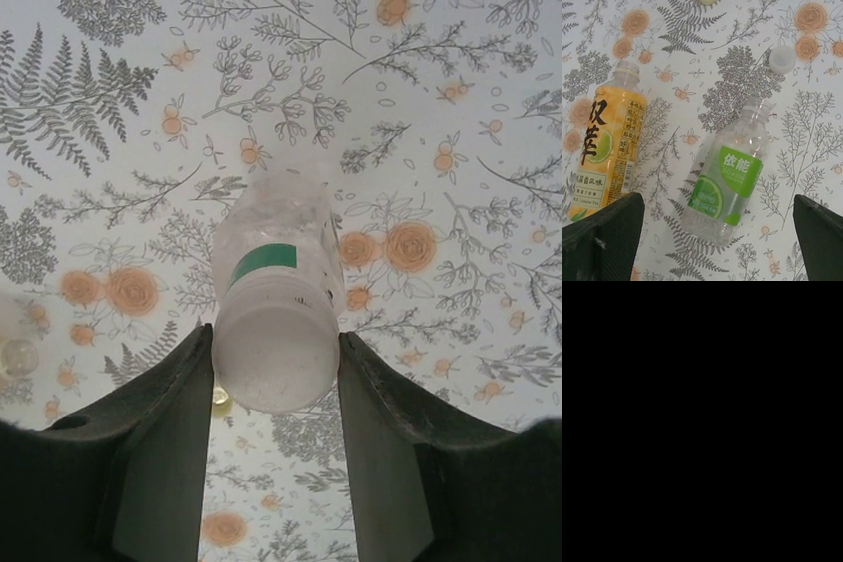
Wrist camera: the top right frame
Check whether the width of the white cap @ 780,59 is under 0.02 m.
No
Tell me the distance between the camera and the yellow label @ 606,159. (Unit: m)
0.309
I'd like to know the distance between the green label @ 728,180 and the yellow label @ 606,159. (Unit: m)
0.137
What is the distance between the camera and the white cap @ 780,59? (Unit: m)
0.349
